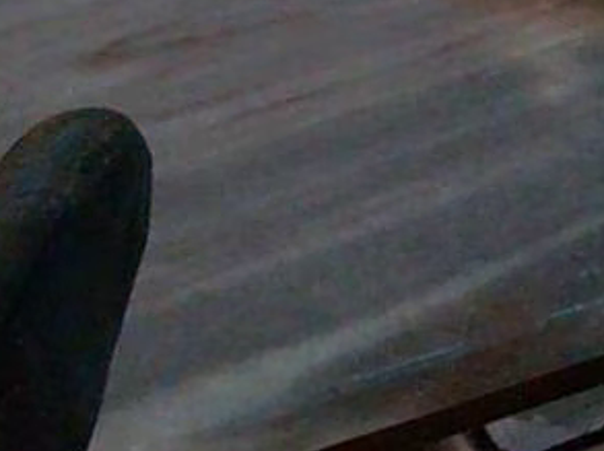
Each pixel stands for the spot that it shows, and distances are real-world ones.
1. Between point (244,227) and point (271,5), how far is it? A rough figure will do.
3 inches
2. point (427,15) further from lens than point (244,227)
yes
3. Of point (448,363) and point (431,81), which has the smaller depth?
point (448,363)
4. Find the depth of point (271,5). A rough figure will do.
9 inches
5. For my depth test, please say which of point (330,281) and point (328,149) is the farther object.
point (328,149)
